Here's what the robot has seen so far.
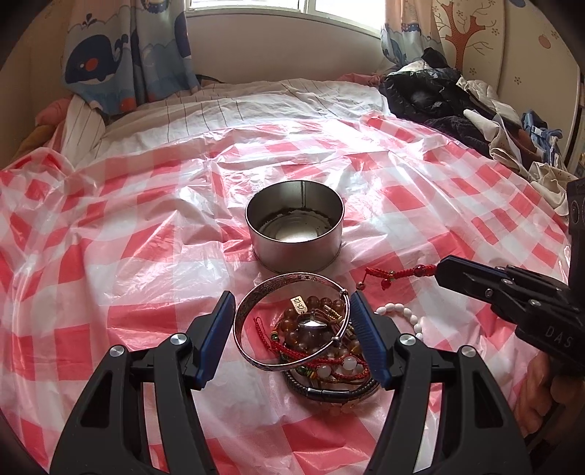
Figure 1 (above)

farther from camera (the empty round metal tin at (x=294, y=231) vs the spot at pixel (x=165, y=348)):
empty round metal tin at (x=294, y=231)
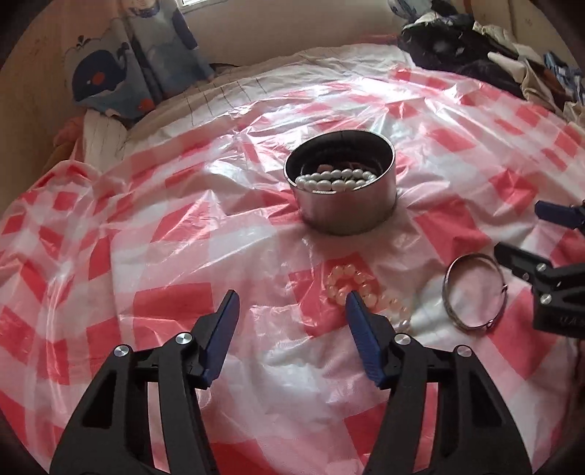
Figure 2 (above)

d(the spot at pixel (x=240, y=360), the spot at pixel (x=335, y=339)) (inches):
2.3
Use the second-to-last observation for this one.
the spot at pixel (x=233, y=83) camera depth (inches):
32.0
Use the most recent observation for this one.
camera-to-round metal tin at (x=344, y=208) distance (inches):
6.5
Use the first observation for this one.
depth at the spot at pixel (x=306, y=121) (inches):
21.0
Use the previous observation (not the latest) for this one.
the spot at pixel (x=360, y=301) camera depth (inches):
4.2
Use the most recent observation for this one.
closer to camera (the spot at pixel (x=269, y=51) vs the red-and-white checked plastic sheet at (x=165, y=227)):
red-and-white checked plastic sheet at (x=165, y=227)
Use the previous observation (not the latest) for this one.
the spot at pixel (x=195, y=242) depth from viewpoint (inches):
9.1
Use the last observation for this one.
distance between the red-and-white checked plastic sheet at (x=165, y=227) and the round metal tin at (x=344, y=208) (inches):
6.5
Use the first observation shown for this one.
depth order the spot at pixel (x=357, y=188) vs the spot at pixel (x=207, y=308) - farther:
spot at pixel (x=357, y=188)
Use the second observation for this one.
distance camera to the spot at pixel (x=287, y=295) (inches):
5.9
